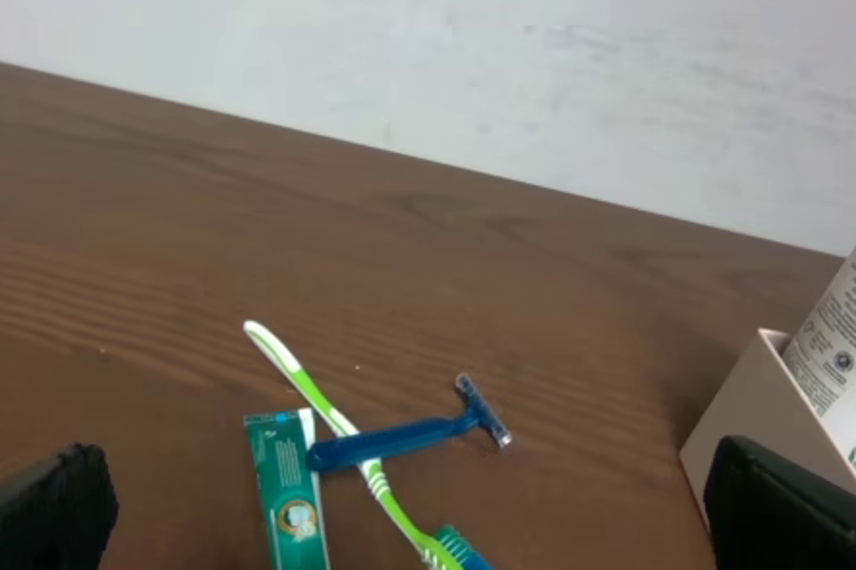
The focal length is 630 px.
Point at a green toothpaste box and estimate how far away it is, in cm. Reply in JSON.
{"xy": [281, 431], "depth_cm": 29.3}
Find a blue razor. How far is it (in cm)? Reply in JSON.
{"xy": [341, 453], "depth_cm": 28.5}
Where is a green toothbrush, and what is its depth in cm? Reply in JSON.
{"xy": [443, 549], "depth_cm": 26.0}
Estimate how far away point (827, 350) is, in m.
0.269
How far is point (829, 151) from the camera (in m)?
0.564
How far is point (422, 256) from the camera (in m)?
0.470
